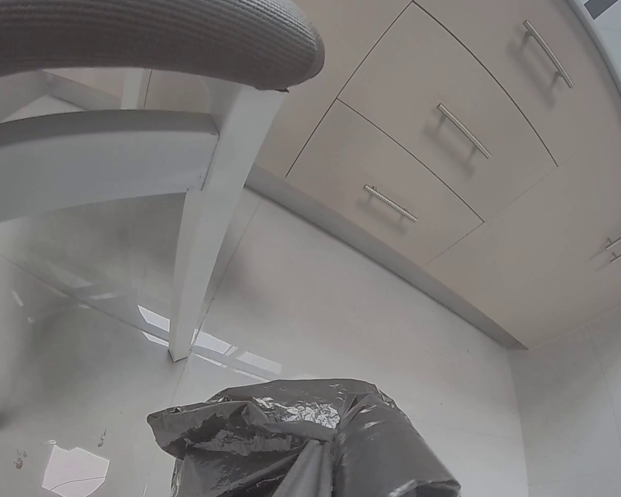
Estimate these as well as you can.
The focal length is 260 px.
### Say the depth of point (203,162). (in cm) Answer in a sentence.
Seen from the camera, point (203,162) lies at a depth of 13.3 centimeters.

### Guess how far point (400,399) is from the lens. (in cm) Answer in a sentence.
Point (400,399) appears at a camera distance of 55.6 centimeters.

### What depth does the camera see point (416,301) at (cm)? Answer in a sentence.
The estimated depth of point (416,301) from the camera is 82.9 centimeters.

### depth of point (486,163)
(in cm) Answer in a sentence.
From where the picture was taken, point (486,163) is about 49.7 centimeters away.

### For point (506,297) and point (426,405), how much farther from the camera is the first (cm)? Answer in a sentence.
With point (426,405) set to zero depth, point (506,297) sits at 15.8 centimeters.

